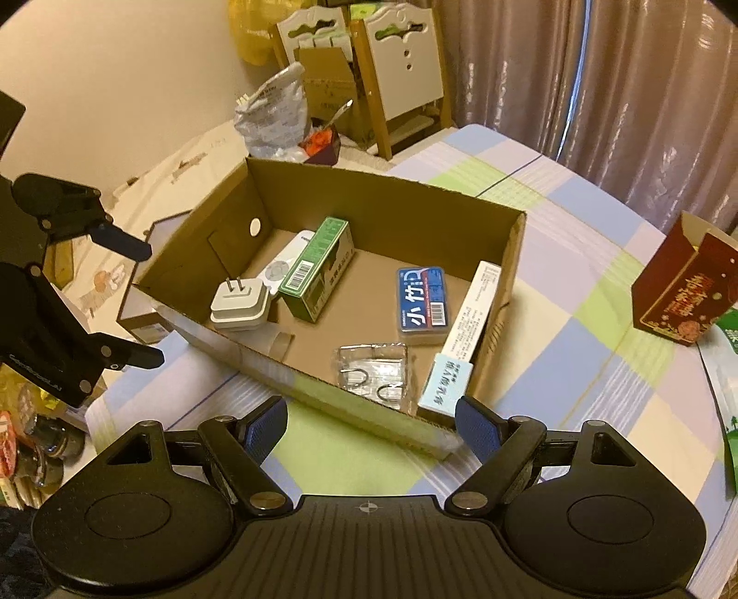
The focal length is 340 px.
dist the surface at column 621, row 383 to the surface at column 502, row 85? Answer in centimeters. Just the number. 144.5
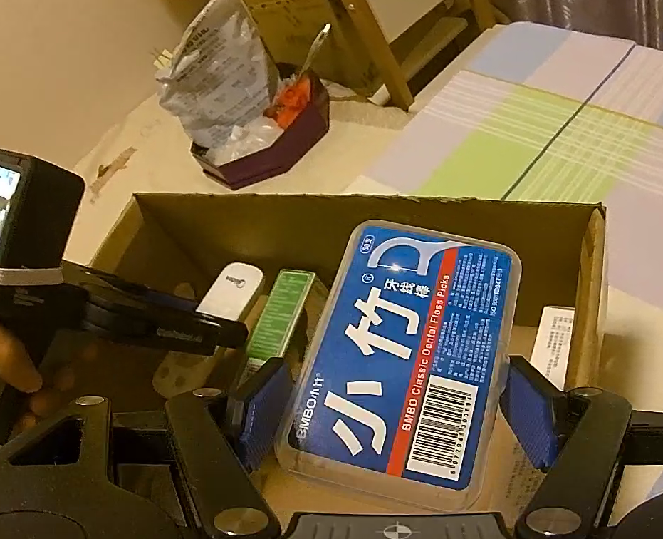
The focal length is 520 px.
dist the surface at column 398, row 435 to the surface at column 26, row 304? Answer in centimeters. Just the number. 19.5
